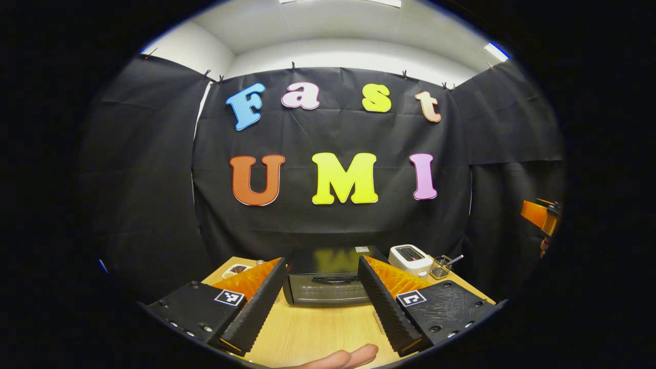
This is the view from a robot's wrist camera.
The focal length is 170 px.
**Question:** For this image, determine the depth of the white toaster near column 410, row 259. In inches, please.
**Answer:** 18.8 in

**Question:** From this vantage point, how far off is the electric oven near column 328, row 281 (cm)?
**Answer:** 36.1 cm

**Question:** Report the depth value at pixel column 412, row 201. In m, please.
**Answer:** 0.780 m

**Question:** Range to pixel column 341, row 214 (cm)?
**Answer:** 79.5 cm

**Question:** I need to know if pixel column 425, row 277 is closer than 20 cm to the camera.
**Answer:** no

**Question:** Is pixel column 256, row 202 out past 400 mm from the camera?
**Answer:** yes

